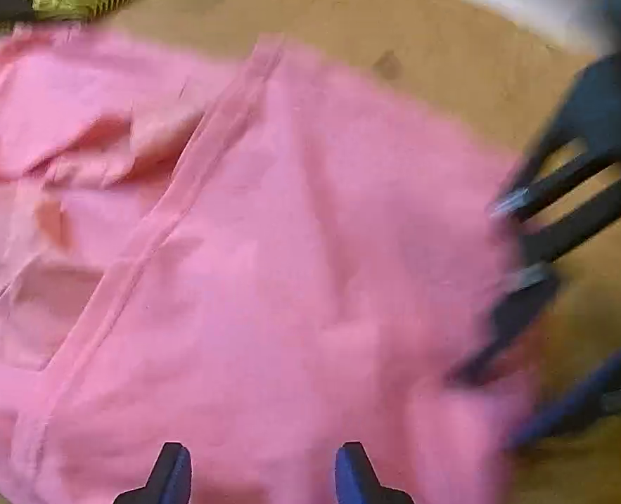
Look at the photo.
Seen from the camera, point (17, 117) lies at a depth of 27cm.
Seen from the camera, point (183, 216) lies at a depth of 23cm.
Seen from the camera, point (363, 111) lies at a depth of 29cm.
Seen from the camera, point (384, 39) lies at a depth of 37cm.
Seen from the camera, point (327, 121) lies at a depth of 28cm.
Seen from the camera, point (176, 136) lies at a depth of 26cm.
